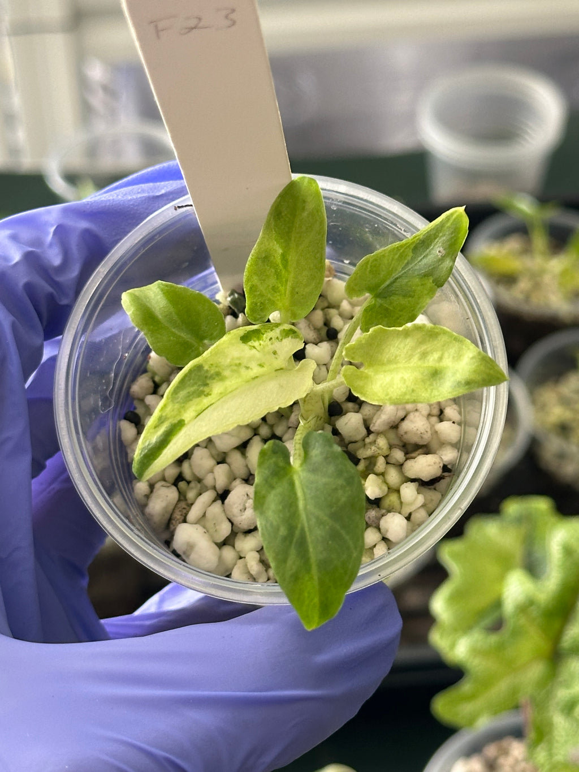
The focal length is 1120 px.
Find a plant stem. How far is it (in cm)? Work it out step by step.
Location: (344, 344)
Edges: (328, 380), (366, 301)
Size in pixels = √((366 - 328)² + (380 - 301)²) = 88 px
Real size ≈ 1.4 cm
Depth = focal length × real size / size in pixels = 1120 × 1.4 / 88 = 17.8 cm
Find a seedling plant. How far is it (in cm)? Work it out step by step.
Location: (277, 380)
Edges: (283, 590), (314, 180)
Size in pixels = √((314 - 283)² + (590 - 180)²) = 411 px
Real size ≈ 6.0 cm
Depth = focal length × real size / size in pixels = 1120 × 6.0 / 411 = 16.4 cm
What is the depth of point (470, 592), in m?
0.130
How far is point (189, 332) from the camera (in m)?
0.175
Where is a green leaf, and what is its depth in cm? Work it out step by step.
Location: (311, 522)
Edges: (305, 435), (322, 623)
Size in pixels = √((322 - 305)² + (623 - 435)²) = 189 px
Real size ≈ 2.7 cm
Depth = focal length × real size / size in pixels = 1120 × 2.7 / 189 = 16.0 cm
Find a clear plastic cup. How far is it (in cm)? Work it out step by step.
Location: (126, 350)
Edges: (55, 397), (502, 344)
Size in pixels = √((502 - 55)² + (397 - 344)²) = 450 px
Real size ≈ 7.6 cm
Depth = focal length × real size / size in pixels = 1120 × 7.6 / 450 = 18.9 cm
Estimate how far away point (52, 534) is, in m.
0.222
